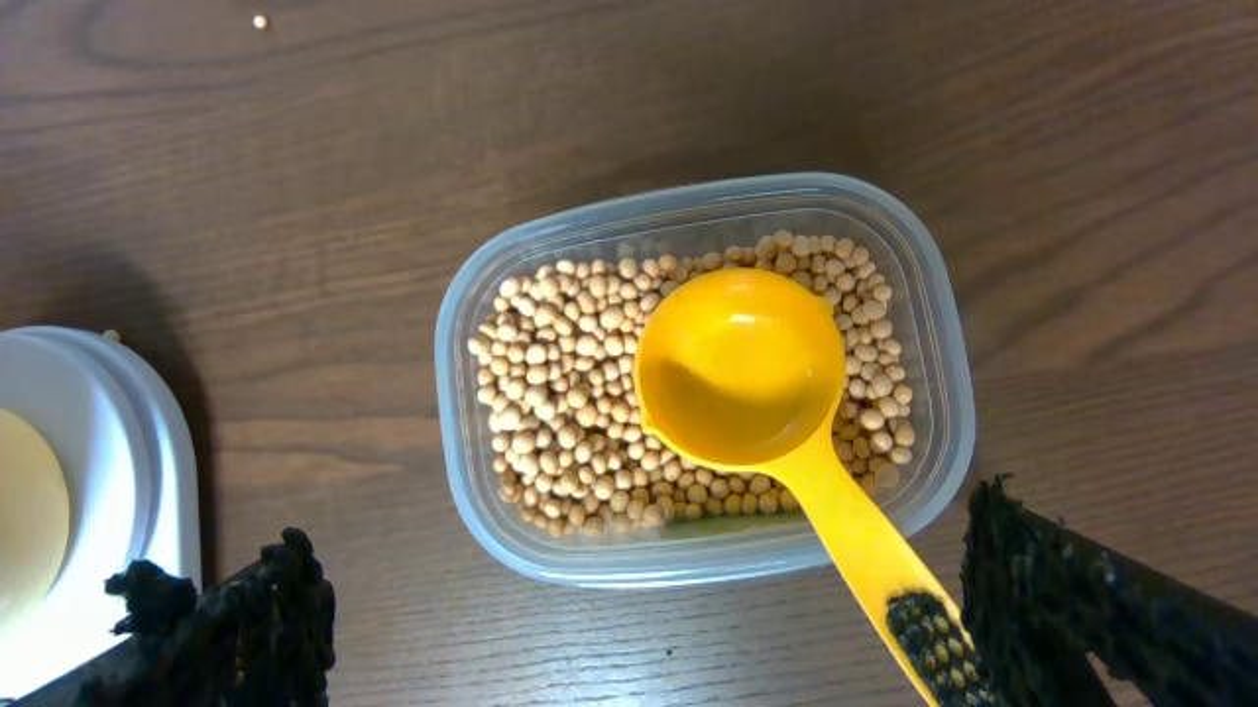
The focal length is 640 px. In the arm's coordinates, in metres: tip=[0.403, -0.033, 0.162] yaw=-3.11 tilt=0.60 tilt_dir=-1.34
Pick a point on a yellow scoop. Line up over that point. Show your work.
Yellow scoop: pixel (740, 374)
Where the gripper would land: (672, 513)
Error right in the picture: about 0.022 m
Error up in the picture: about 0.046 m
Picture right, in the arm's axes = (cos(yaw), sin(yaw)) = (cos(-3.11), sin(-3.11)) = (-1.000, -0.032)
Picture up, in the arm's axes = (-sin(yaw), cos(yaw)) = (0.032, -1.000)
Move = error right * picture right + error up * picture up = 0.022 * (-1.000, -0.032) + 0.046 * (0.032, -1.000) = (-0.021, -0.047) m
Goal = tip + move = (0.403, -0.033) + (-0.021, -0.047) = (0.382, -0.080) m
Distance to move = sqrt((-0.021)^2 + (-0.047)^2) = 0.051 m
Lined up already (within 0.02 m)? 0.051 >= 0.02, so no
